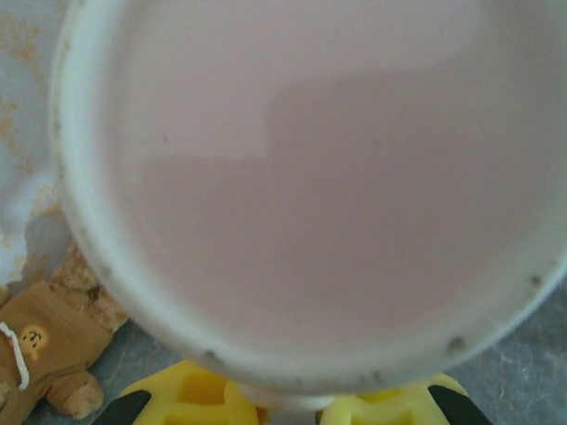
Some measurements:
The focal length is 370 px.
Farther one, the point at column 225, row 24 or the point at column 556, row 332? point at column 556, row 332
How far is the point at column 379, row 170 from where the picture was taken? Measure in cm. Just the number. 5.5
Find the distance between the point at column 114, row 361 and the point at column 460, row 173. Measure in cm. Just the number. 52.7
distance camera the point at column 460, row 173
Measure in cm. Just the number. 5.6
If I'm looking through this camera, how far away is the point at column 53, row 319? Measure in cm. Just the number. 42.8
